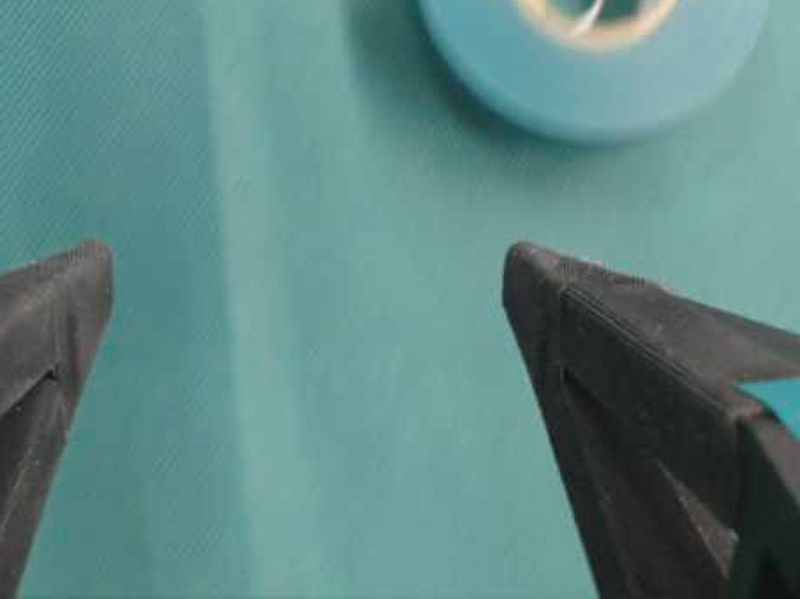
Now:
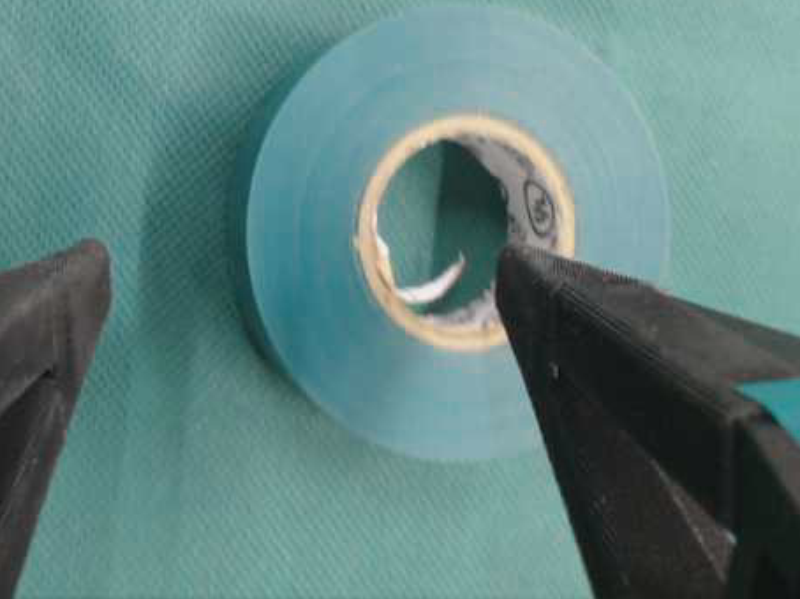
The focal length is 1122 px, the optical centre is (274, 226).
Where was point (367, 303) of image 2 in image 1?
[527, 27]
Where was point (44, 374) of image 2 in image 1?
on the gripper
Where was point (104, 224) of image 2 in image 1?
[319, 33]
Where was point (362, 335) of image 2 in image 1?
[534, 43]
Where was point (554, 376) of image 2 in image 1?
on the gripper
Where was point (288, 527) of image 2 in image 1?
[525, 232]
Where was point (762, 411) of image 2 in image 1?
on the gripper
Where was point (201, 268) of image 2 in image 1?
[400, 49]
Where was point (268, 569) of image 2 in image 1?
hidden
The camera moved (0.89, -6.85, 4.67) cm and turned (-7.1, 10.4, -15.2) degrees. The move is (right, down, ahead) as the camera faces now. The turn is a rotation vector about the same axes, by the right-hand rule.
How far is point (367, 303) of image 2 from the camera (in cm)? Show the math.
Same point in image 1: (527, 27)
Lens distortion: small
Corrected for the turn = (527, 27) rotated by (7.1, -10.4, 15.2) degrees = (386, -64)
Shift in y = -64 − 303 = -367 px
Pixels from centre = -64 − 226 = -290 px
Depth = (focal length × move down − pixels from centre × move ahead) / shift = (1122 × (-6.85) − (-290) × 4.67) / (-367) = (-7685.7 − (-1354.3)) / (-367) = -6331.4 / (-367) = 17.3 cm
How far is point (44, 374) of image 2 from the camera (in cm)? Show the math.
Same point in image 1: it moves with the camera, so can't triangulate
Depth ≈ 14.4 cm
